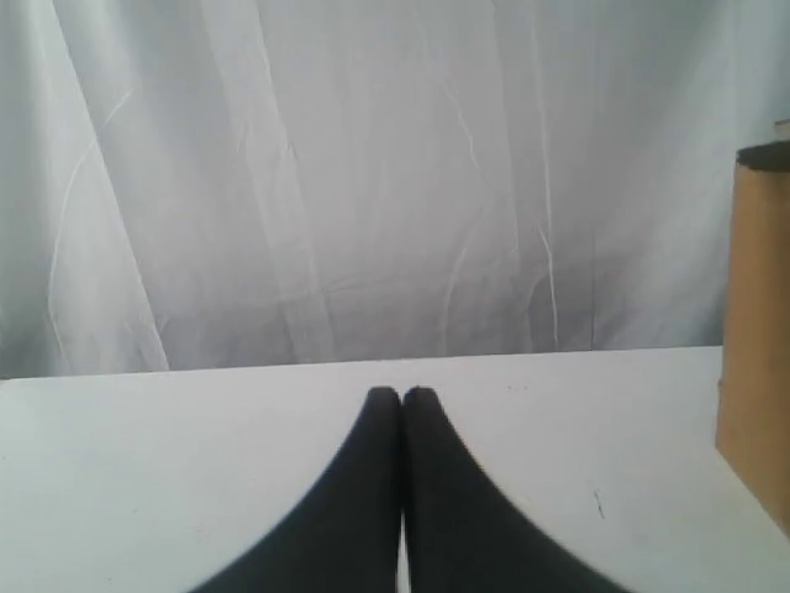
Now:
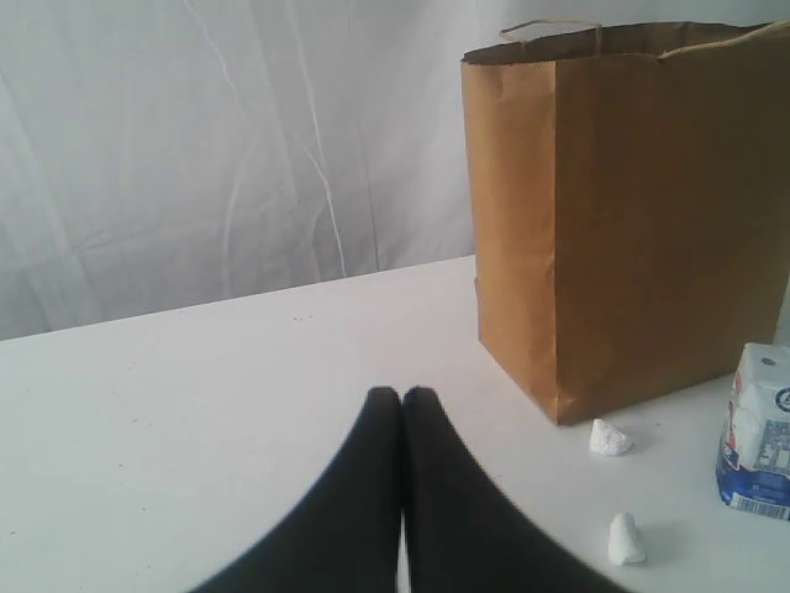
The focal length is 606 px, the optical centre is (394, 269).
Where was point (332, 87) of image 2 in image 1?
[571, 163]
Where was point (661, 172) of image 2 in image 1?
out of view
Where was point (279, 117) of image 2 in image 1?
[514, 189]
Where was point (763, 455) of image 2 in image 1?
out of view
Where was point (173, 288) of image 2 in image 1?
[395, 335]
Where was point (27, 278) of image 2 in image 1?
[282, 310]
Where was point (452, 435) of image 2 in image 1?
on the gripper
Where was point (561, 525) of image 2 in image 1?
out of view
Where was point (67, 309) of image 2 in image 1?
[307, 341]
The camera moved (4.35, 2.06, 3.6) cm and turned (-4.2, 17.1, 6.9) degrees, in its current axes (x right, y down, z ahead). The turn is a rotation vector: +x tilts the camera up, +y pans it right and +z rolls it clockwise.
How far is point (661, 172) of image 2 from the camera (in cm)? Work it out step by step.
In image 1: out of view, so can't triangulate
Estimated depth ≈ 39.5 cm
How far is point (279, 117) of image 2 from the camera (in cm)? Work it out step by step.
In image 1: (514, 189)
Lens distortion: small
Without the rotation = (514, 189) rotated by (4.2, -17.1, -6.9) degrees = (319, 141)
Shift in x = 319 − 279 = 40 px
Pixels from centre = 319 − 394 = -75 px
Depth = (focal length × move right − pixels from centre × move ahead) / shift = (606 × 4.35 − (-75) × 3.6) / 40 = (2636.1 − (-270)) / 40 = 2906.1 / 40 = 72.7 cm
